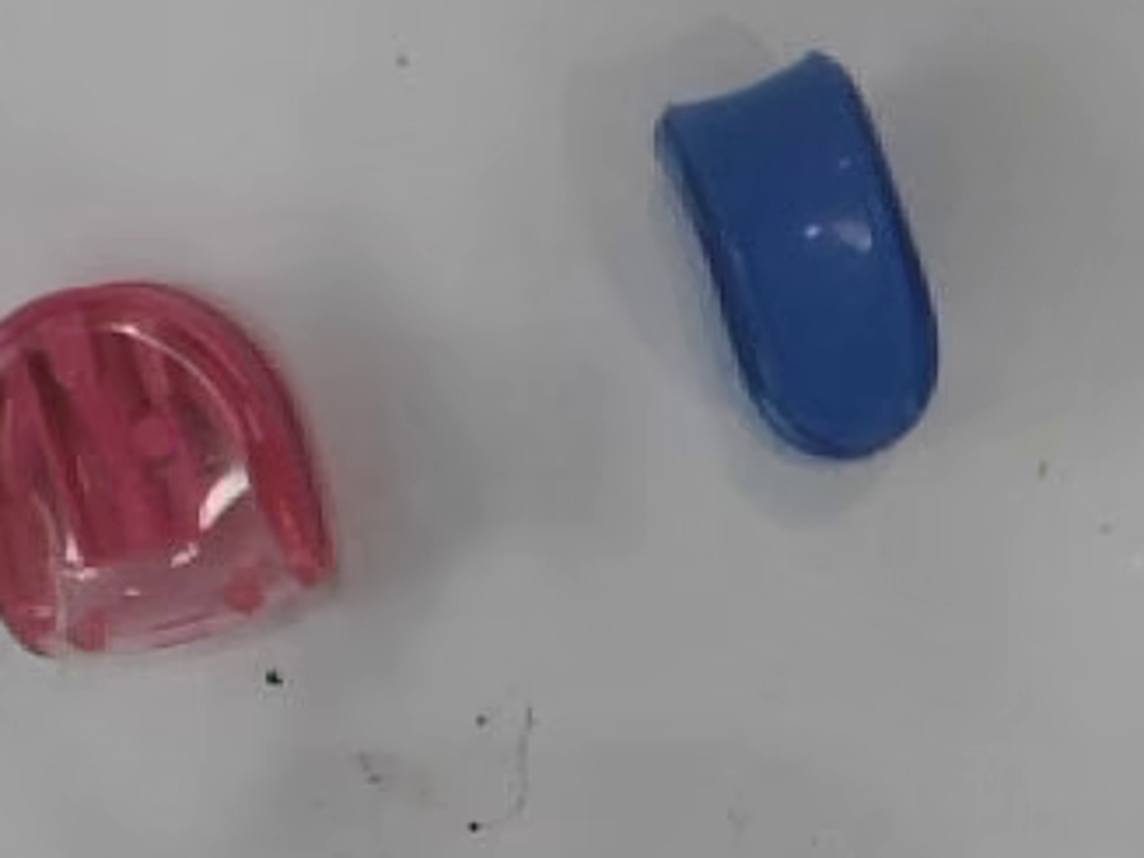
the blue pencil sharpener distance from viewpoint: 6 in
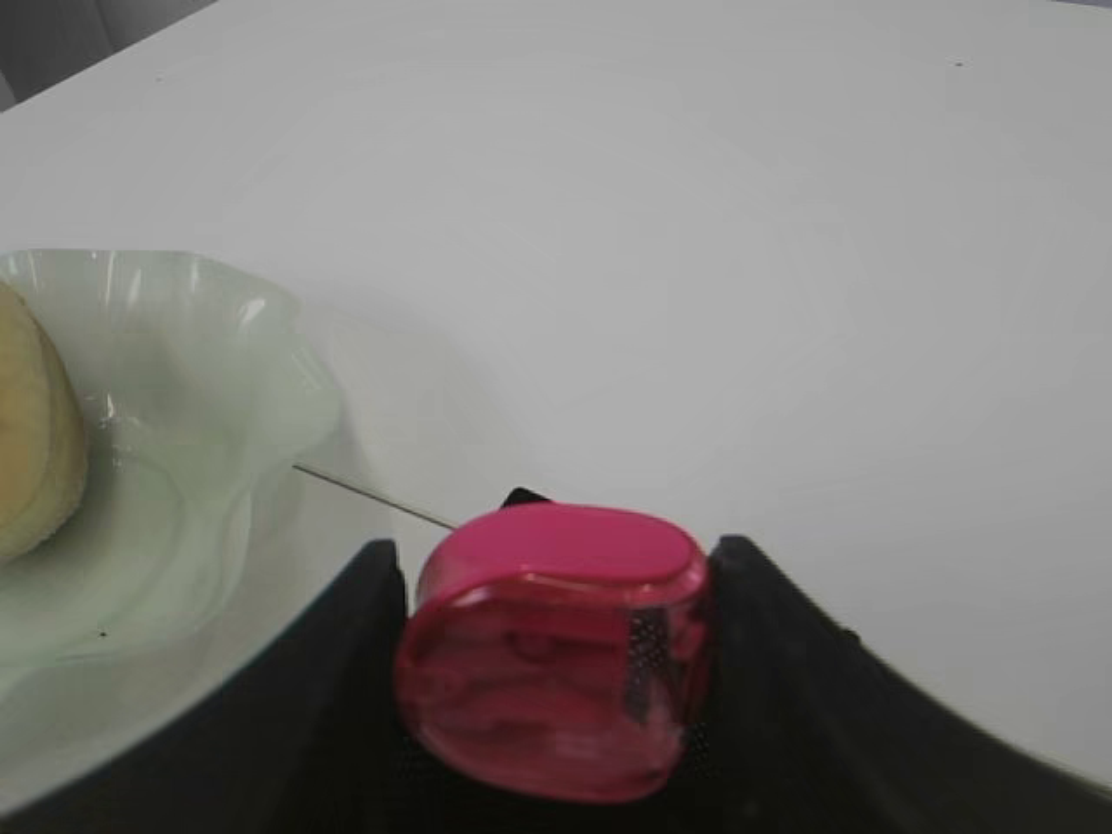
the plate distance from viewpoint: 12 in
